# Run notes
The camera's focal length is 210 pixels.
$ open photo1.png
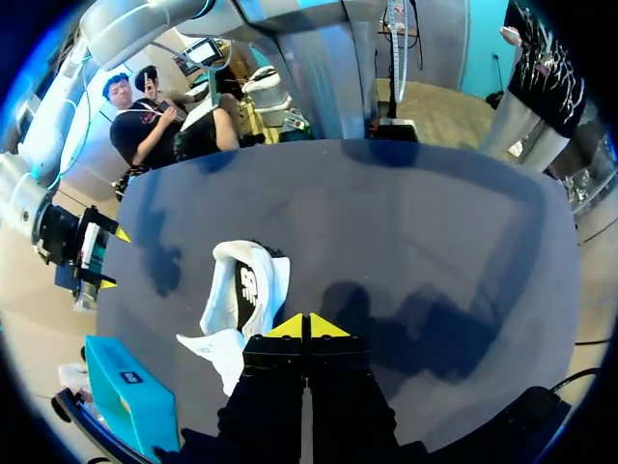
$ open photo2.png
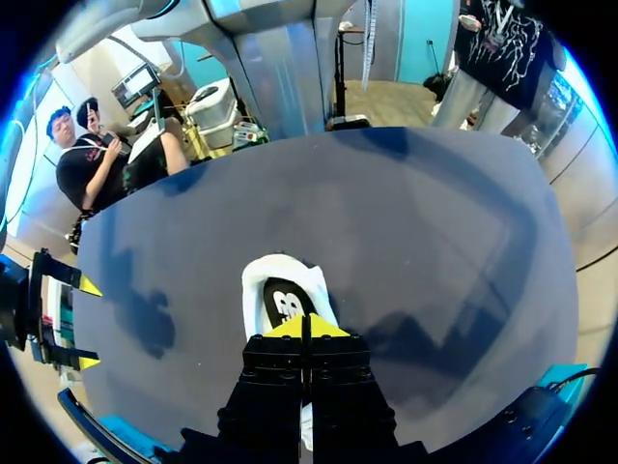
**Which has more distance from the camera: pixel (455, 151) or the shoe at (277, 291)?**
pixel (455, 151)

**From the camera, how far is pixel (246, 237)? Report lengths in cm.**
31.3

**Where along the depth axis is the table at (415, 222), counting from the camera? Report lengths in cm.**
28.5

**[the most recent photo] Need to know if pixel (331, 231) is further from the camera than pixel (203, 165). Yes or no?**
no

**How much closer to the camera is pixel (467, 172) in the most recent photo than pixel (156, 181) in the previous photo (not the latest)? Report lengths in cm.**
26.1

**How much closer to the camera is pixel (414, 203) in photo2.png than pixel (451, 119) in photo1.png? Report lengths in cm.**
90.5

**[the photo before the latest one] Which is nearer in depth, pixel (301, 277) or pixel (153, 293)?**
pixel (301, 277)

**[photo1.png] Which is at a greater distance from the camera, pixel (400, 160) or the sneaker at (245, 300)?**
pixel (400, 160)

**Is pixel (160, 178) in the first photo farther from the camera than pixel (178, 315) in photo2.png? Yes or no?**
yes

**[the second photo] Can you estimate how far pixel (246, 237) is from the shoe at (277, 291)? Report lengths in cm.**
13.3

